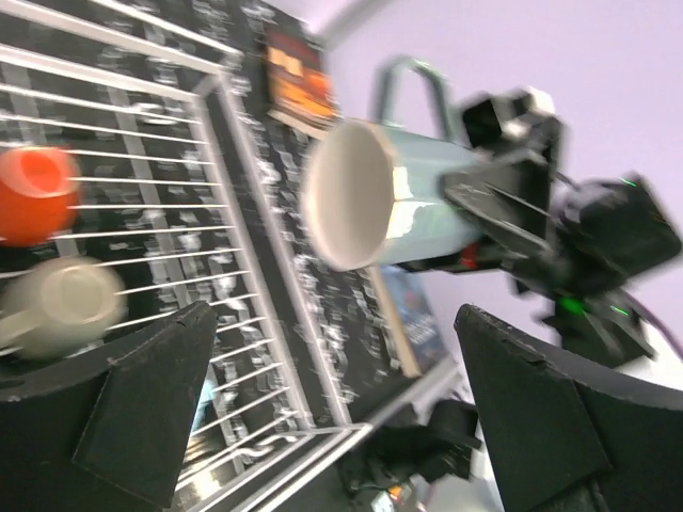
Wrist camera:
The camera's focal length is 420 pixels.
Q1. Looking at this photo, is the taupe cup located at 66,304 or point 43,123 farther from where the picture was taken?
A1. Of the taupe cup located at 66,304 and point 43,123, the camera is farther from point 43,123.

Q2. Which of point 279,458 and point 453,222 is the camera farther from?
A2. Between point 279,458 and point 453,222, the more distant from the lens is point 279,458.

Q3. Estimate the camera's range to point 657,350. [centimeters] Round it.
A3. From the viewpoint of this photo, point 657,350 is 35 cm away.

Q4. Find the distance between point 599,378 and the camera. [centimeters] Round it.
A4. From where the picture was taken, point 599,378 is about 8 cm away.

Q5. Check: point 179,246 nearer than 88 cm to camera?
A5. yes

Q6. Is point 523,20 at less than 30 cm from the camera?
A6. no

